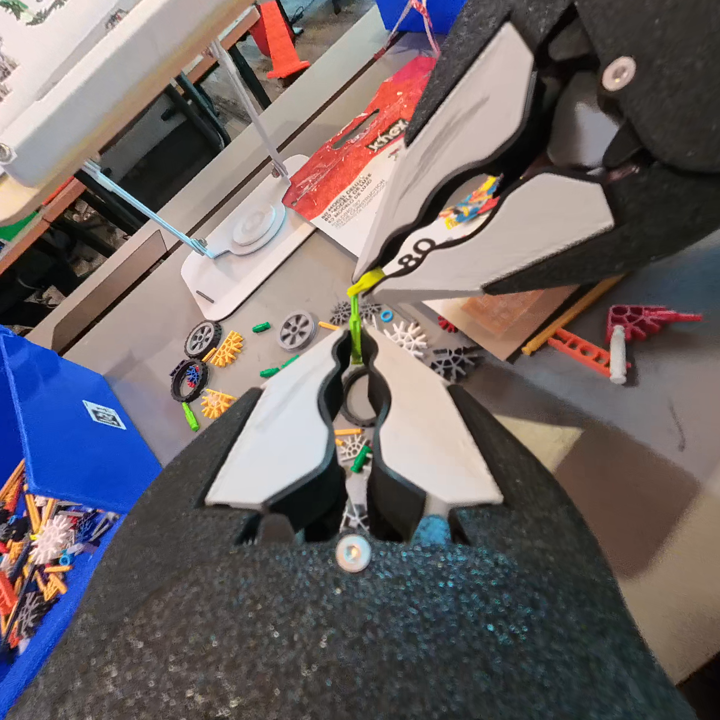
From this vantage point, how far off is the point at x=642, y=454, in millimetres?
About 140 mm.
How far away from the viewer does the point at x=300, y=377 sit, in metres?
About 0.099 m.
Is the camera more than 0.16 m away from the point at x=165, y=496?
No.
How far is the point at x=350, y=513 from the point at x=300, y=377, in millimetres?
About 120 mm.
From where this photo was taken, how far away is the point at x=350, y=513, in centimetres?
About 18.1 cm.
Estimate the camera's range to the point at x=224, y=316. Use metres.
About 0.321 m.
